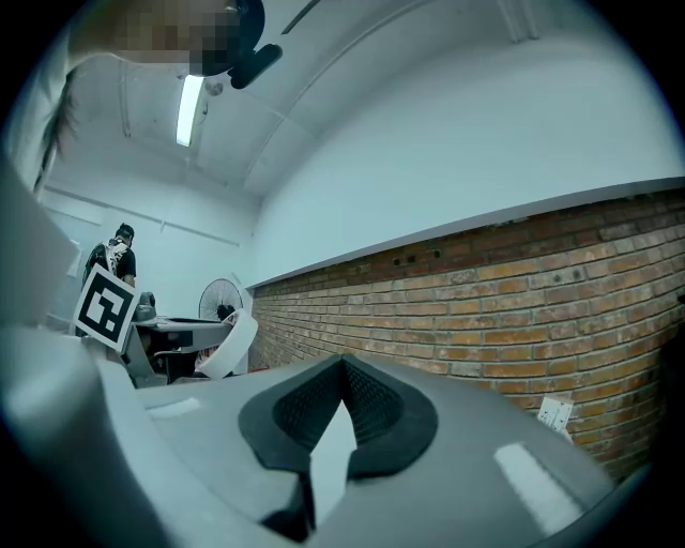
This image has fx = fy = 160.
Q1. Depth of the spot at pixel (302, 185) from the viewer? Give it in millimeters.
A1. 1532 mm

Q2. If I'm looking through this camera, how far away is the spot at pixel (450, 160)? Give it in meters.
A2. 0.538 m

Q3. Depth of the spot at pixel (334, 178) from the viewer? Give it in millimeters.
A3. 1127 mm

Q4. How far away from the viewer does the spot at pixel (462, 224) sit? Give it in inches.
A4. 20.1 in

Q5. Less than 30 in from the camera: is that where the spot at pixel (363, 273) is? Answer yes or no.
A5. no

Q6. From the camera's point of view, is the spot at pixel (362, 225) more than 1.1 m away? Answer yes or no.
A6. no

